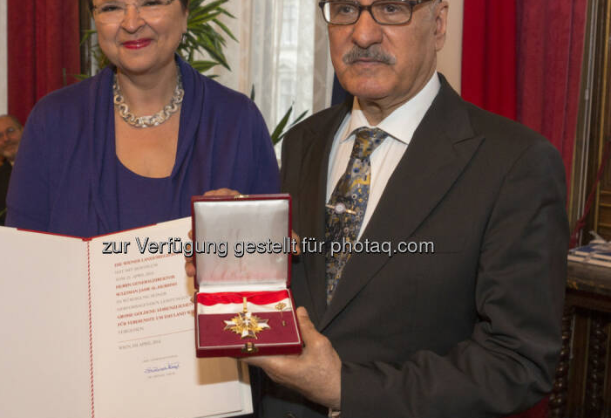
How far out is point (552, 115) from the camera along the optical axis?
10.3 feet

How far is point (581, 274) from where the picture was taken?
110 inches

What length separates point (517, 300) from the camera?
1242 millimetres

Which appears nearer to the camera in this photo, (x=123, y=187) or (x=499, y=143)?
(x=499, y=143)

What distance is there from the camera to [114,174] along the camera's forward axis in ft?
5.60

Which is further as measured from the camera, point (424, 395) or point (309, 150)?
point (309, 150)

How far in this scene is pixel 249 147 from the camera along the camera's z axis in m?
1.79

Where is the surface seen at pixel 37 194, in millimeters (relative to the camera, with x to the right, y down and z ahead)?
(-626, -34, 1689)

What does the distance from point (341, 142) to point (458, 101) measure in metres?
0.26

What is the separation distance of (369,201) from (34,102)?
5530mm

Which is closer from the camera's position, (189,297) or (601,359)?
(189,297)

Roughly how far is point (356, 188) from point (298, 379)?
42 cm

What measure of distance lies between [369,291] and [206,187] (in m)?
0.54

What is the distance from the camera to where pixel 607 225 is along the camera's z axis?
3215mm

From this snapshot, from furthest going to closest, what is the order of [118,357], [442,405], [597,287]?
[597,287] > [118,357] > [442,405]

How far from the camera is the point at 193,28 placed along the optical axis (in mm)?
3634

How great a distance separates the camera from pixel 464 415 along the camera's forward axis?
125 cm

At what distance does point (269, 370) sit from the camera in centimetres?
120

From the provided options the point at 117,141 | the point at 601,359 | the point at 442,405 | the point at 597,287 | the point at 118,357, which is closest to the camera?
the point at 442,405

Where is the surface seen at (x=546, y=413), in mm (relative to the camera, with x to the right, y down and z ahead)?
(1041, 882, 3269)

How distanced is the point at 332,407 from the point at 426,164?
0.47m

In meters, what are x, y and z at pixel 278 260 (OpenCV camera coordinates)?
(-0.05, 0.09, 1.33)

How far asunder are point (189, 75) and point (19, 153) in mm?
463
